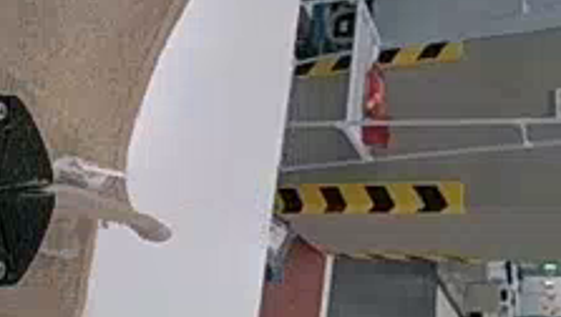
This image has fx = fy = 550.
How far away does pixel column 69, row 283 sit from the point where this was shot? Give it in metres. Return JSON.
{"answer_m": 0.27}

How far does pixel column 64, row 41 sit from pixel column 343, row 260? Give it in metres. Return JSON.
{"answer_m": 3.22}

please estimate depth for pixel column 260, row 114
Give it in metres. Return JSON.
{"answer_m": 0.51}

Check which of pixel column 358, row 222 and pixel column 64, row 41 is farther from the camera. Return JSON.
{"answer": "pixel column 358, row 222"}

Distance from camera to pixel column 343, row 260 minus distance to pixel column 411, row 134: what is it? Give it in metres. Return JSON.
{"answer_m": 1.24}

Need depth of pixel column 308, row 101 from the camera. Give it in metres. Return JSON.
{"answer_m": 2.43}

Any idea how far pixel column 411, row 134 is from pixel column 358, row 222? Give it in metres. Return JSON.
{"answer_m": 0.44}

